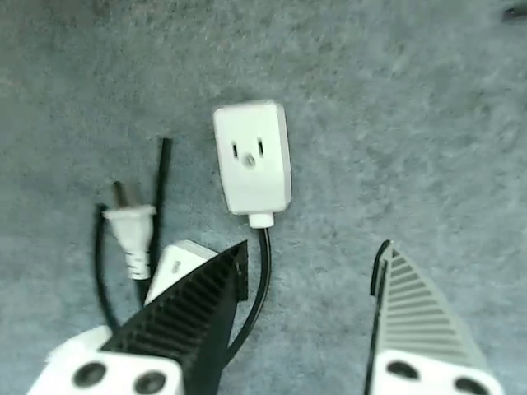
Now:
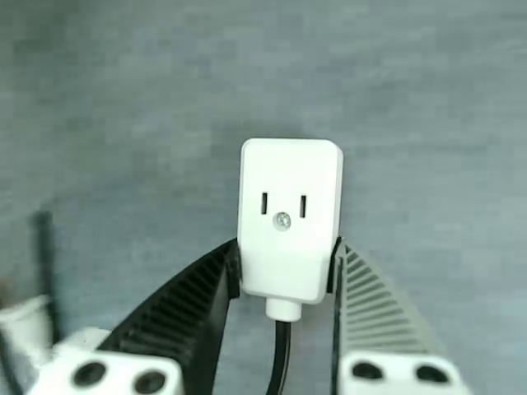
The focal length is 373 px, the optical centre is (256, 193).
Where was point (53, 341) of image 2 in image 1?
[153, 247]
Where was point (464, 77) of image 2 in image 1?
out of view
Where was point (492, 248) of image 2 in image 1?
out of view
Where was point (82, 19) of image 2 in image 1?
out of view
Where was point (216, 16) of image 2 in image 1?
out of view
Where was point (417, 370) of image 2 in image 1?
on the gripper
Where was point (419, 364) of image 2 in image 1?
on the gripper
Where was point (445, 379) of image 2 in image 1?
on the gripper
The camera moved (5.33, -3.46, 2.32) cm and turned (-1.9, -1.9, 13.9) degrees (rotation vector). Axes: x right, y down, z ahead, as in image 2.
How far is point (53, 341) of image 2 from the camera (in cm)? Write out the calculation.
Same point in image 1: (153, 247)
Lens distortion: small
Corrected for the turn = (153, 247) rotated by (1.9, 1.9, -13.9) degrees = (181, 256)
Parallax in x = 181 - 53 = 128 px
Pixels from centre = 181 - 256 = -75 px
Depth = (focal length * move right - pixels from centre * move ahead) / parallax = (373 * 5.33 - (-75) * 2.32) / 128 = (1988.09 - (-174)) / 128 = 2162.09 / 128 = 16.9 cm
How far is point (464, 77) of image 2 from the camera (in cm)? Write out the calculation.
Same point in image 1: out of view, so can't triangulate
Depth by eye ≈ 11.2 cm
